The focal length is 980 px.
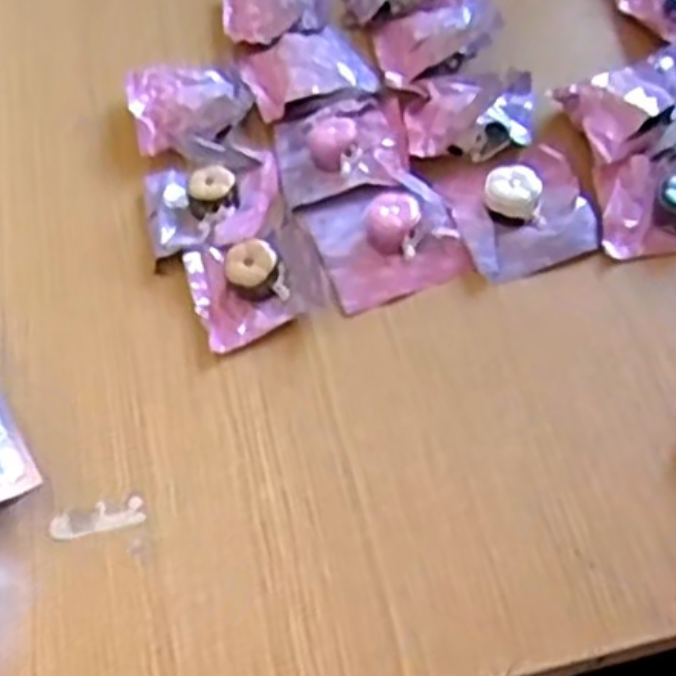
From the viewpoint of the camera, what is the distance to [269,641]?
1.596 ft

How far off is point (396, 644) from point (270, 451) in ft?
0.425

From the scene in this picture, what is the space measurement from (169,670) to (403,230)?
0.287 meters

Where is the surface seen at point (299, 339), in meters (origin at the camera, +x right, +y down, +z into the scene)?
(-0.023, 0.001, 0.584)

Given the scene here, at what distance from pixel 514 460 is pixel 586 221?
16.4 cm

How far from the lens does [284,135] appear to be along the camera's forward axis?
681 mm

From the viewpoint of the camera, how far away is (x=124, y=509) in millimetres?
535

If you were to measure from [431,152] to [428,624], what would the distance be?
30.9 cm

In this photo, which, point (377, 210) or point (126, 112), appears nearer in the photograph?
point (377, 210)

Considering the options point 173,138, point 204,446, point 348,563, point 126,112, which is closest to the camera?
point 348,563

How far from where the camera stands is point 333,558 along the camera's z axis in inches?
19.91

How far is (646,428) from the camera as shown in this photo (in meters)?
0.533

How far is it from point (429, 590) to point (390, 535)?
1.40 inches

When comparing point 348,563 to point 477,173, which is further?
point 477,173

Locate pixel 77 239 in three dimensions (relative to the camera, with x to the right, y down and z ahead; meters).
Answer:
(-0.176, -0.066, 0.660)

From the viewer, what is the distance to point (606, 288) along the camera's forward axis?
1.902 feet

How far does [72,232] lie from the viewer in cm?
66.5

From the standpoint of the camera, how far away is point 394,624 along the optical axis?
483 mm

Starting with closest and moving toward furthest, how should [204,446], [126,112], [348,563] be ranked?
[348,563]
[204,446]
[126,112]

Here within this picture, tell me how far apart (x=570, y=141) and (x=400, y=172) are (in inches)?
4.35

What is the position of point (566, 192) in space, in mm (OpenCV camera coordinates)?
(142, -90, 609)

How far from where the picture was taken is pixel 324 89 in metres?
0.679
